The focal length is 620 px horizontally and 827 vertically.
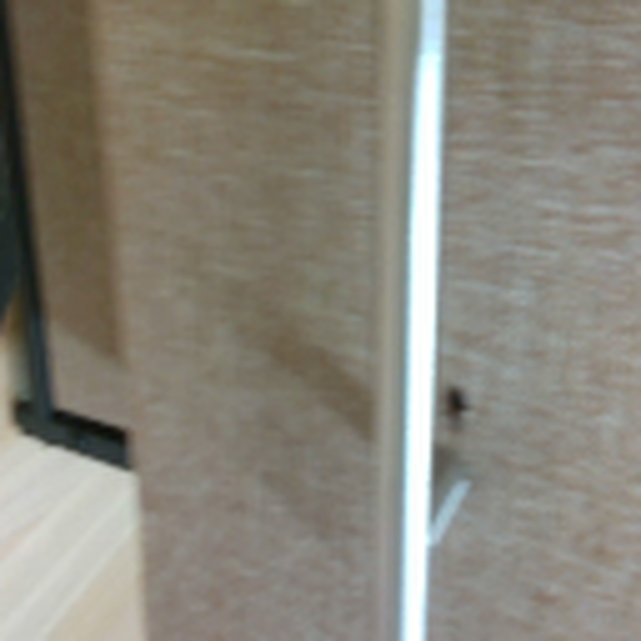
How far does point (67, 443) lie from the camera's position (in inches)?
17.01

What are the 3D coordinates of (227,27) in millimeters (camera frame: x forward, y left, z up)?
(159, 24, 56)

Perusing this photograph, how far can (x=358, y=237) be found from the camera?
15.8 centimetres

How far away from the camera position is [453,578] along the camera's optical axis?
17.2 cm

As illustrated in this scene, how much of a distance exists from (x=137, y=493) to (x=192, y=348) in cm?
4.7

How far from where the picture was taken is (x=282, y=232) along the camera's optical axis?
0.165 meters

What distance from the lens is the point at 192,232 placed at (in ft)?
0.573

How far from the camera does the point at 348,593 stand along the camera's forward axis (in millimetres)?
181

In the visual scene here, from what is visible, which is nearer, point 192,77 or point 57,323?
point 192,77

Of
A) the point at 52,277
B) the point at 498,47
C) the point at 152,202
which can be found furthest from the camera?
the point at 52,277

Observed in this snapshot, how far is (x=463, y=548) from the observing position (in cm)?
16.9

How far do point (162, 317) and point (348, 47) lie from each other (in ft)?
0.264

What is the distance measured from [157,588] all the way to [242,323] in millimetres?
81

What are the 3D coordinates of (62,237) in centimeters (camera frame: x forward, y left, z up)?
(40.0, 16.6, 3.9)

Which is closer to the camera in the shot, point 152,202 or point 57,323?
point 152,202

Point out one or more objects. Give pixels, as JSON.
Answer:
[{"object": "thin silver bar handle", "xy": [428, 277]}]

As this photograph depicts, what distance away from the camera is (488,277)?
0.152 meters

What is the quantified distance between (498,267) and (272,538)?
3.54 inches
